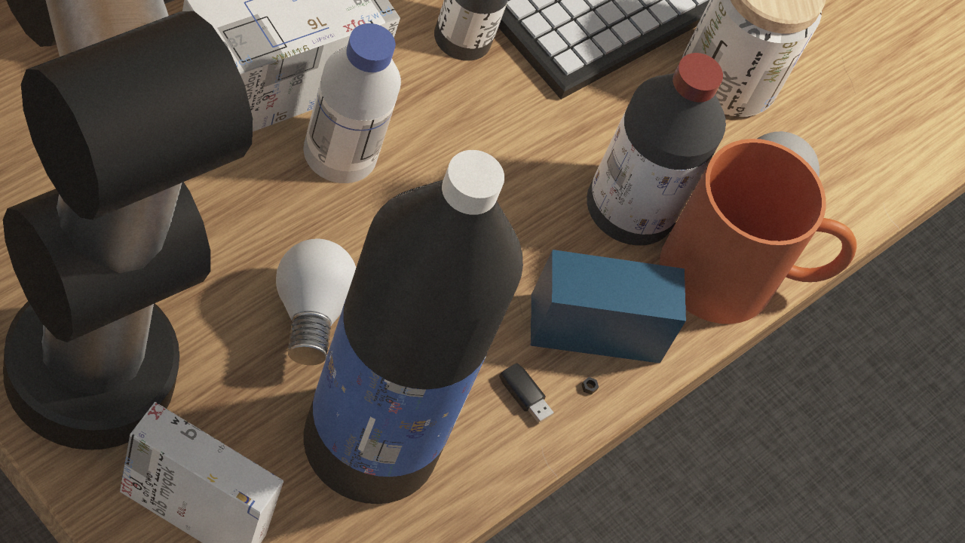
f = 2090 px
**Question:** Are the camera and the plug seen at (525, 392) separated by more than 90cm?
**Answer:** yep

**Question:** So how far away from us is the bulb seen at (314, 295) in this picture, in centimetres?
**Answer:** 134cm

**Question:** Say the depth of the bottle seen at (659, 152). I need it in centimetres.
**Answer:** 138cm

